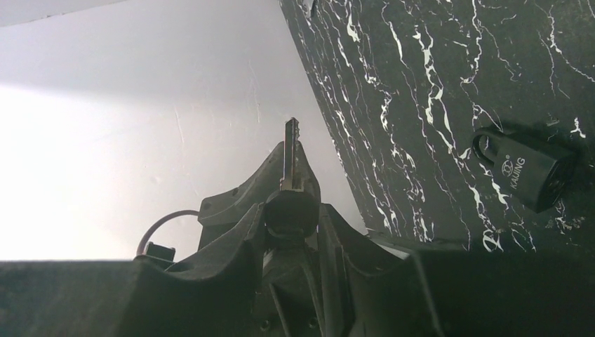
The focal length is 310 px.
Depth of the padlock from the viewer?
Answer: Roughly 24.3 cm
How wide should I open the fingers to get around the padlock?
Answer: Roughly 5.1 cm
